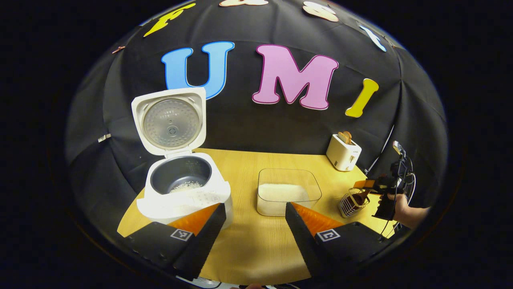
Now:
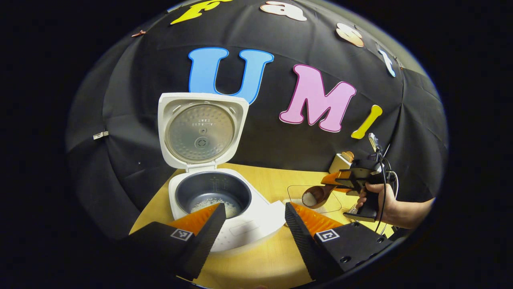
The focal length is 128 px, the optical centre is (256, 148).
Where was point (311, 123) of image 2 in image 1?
[289, 101]
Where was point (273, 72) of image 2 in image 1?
[238, 57]
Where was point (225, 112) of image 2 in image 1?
[185, 103]
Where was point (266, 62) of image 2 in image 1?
[227, 50]
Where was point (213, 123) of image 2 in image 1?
[177, 113]
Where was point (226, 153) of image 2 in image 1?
[197, 138]
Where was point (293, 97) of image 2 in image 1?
[263, 77]
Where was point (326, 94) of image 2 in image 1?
[300, 69]
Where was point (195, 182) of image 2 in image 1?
[171, 167]
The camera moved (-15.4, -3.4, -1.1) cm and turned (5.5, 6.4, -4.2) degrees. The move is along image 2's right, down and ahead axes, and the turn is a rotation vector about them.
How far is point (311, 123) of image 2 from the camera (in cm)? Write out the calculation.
Same point in image 1: (289, 101)
Lens distortion: too large to triangulate
Depth by eye ~ 54.9 cm
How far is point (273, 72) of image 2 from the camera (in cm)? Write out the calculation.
Same point in image 1: (238, 57)
Lens distortion: too large to triangulate
Depth by eye ~ 41.0 cm
